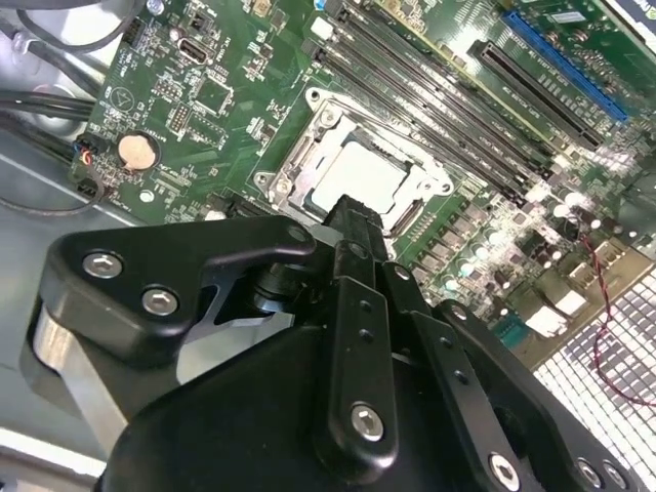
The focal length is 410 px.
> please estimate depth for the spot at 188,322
7.2 cm.
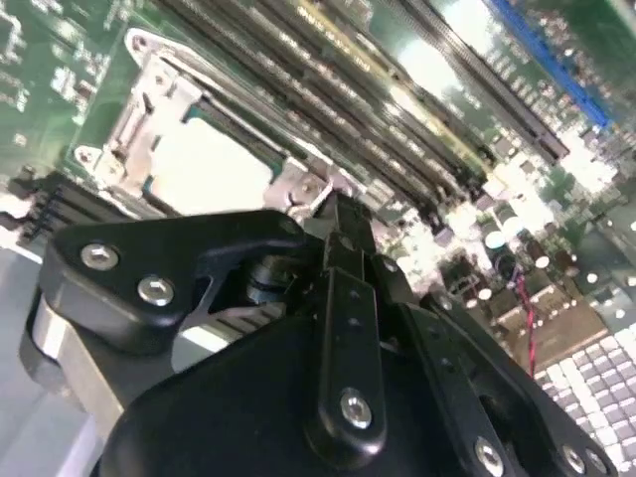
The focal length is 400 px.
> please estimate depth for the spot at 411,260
18.5 cm.
